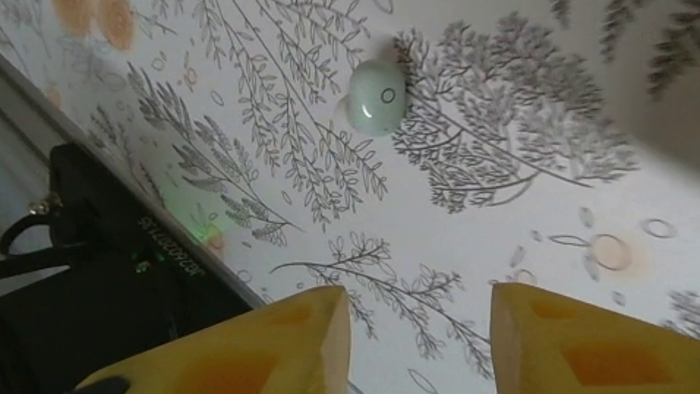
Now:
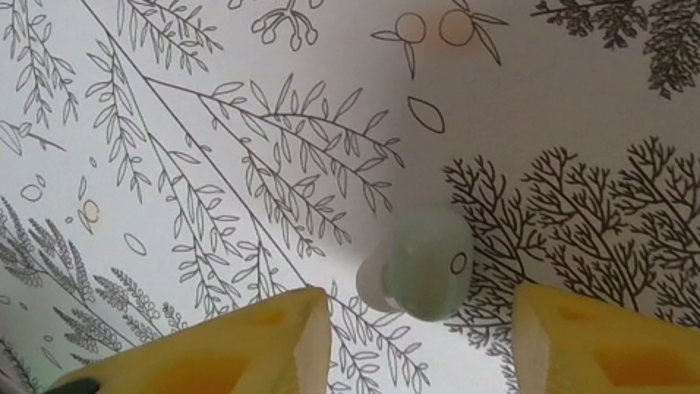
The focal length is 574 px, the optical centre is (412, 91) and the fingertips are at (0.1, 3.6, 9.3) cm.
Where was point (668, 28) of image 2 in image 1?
out of view
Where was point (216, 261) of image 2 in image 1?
[263, 108]
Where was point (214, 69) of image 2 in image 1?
out of view
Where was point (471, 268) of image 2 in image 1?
[408, 107]
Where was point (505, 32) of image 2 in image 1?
out of view
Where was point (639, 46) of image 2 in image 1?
out of view
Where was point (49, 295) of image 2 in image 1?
[169, 135]
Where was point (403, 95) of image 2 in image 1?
out of view
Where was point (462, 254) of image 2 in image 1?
[391, 90]
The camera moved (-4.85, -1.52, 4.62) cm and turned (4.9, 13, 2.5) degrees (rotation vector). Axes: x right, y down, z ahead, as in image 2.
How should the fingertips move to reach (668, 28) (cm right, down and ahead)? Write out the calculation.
In image 1: out of view, so can't triangulate
Depth ≈ 9.2 cm
Right of the camera = (x - centre x) × depth / focal length = (668 - 412) × 9.2 / 574 = 4.1 cm
Down from the camera = (y - centre y) × depth / focal length = (28 - 91) × 9.2 / 574 = -1.0 cm
From the fingertips = (right, down, depth) - fingertips = (4.1, -1.0, 9.2) - (0.1, 3.6, 9.3) = (4.0, -4.6, -0.1) cm
Between the fingers? no
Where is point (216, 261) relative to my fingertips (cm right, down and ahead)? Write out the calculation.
In image 1: (263, 108)
Lens distortion: small
Without the rotation = (263, 108) rotated by (-4.9, -13, -2.5) degrees = (113, 172)
Disparity in x = 113 - 216 = -103 px
Pixels from centre = 113 - 412 = -299 px
Depth = (focal length × move right - pixels from centre × move ahead) / disparity = (574 × (-4.85) - (-299) × 4.62) / (-103) = (-2783.9 - (-1381.38)) / (-103) = -1402.52 / (-103) = 13.6 cm
Right of the camera = (x - centre x) × depth / focal length = (216 - 412) × 13.6 / 574 = -4.6 cm
Down from the camera = (y - centre y) × depth / focal length = (261 - 91) × 13.6 / 574 = 4.0 cm
From the fingertips = (right, down, depth) - fingertips = (-4.6, 4.0, 13.6) - (0.1, 3.6, 9.3) = (-4.7, 0.4, 4.3) cm
Between the fingers? no
